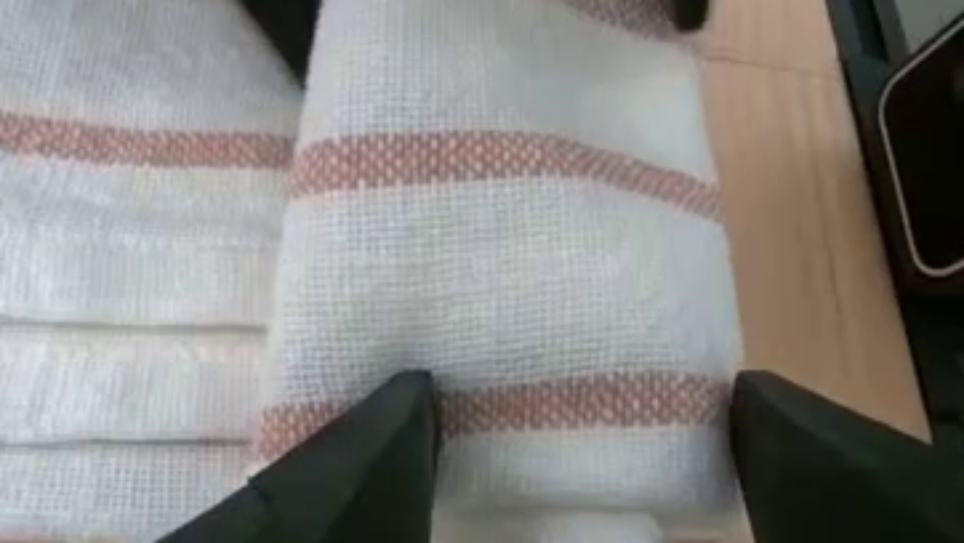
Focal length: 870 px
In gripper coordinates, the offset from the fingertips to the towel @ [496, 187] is 11 millimeters to the left, 27 millimeters up and 14 millimeters forward.
